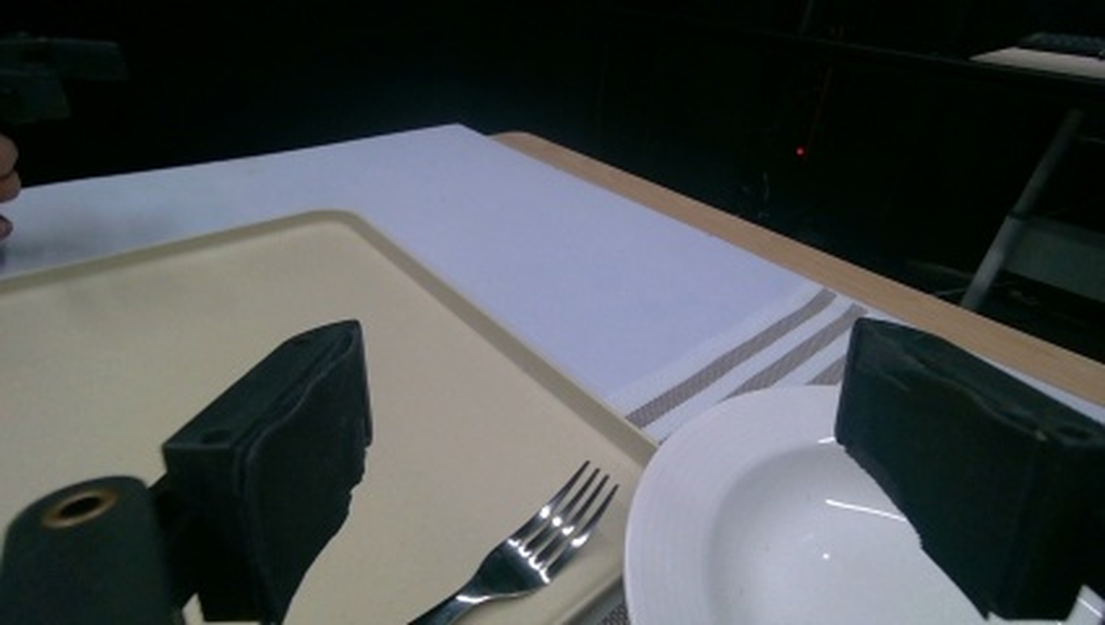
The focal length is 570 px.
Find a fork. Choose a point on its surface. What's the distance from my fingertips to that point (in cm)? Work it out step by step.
Where the fingertips would meet: pixel (596, 345), depth ≈ 11.2 cm
Fork: pixel (527, 561), depth ≈ 21.7 cm
Ahead = object depth − fingertip depth = 21.7 − 11.2 = 10.5 cm
Right of the fingertips ≈ -1.8 cm
Down from the fingertips ≈ 8.9 cm
Distance = √(ahead² + right² + down²) = √(10.5² + (-1.8)² + 8.9²) = 13.9 cm
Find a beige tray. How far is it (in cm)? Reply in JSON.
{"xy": [136, 329], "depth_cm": 32.7}
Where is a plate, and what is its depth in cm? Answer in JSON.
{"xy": [772, 540], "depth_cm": 22.5}
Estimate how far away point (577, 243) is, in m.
0.462
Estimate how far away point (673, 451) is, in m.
0.228
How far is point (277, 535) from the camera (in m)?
0.064
